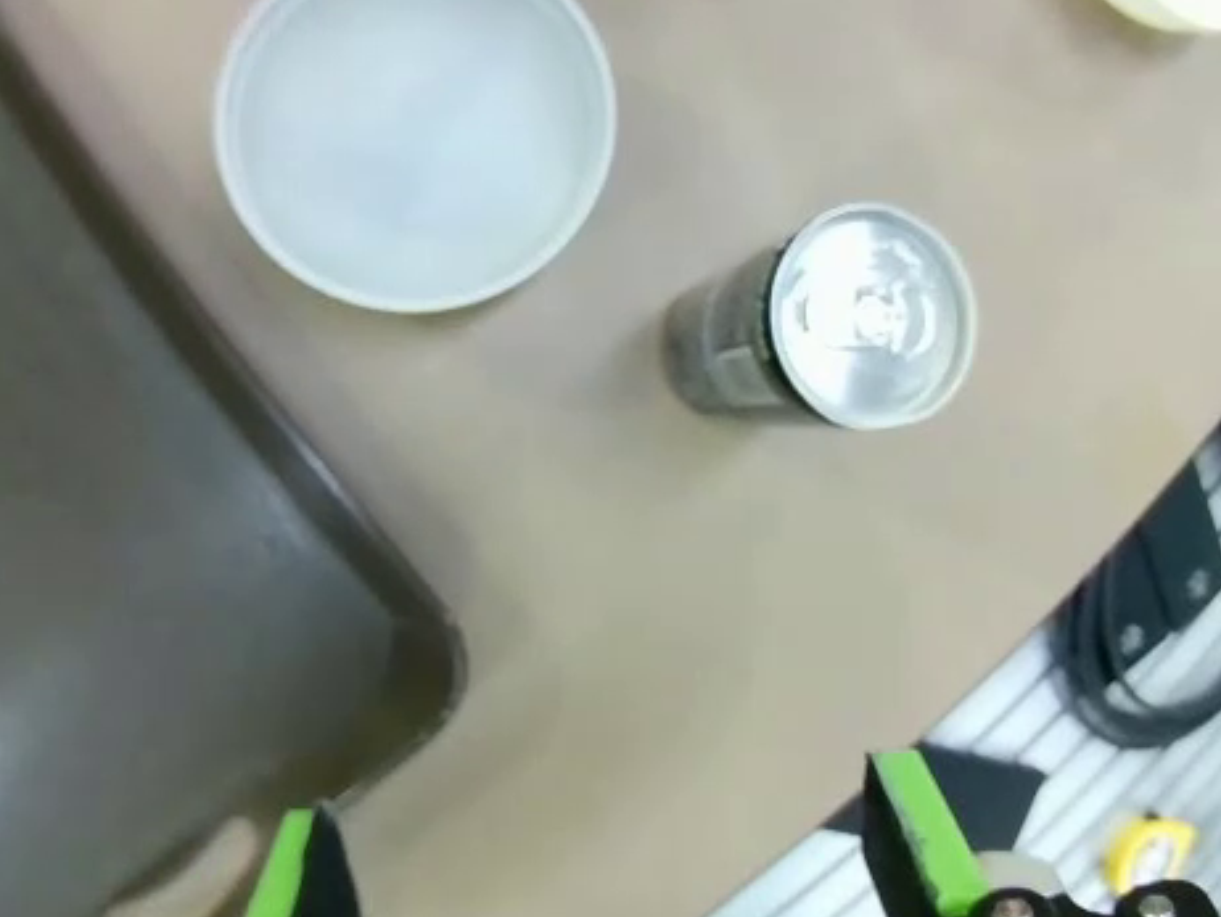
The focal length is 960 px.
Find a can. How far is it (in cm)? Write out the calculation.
Position in the image: (844, 323)
Edge pixels: (820, 215), (820, 418)
Apparent span = 418 - 215 = 203 px
True span ~ 4.5 cm
Depth = focal length * true span / apparent span = 960 * 4.5 / 203 = 21.3 cm
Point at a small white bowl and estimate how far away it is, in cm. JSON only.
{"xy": [416, 112], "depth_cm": 29.9}
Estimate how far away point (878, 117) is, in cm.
32.3
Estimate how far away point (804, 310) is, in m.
0.206
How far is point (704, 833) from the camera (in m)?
0.322
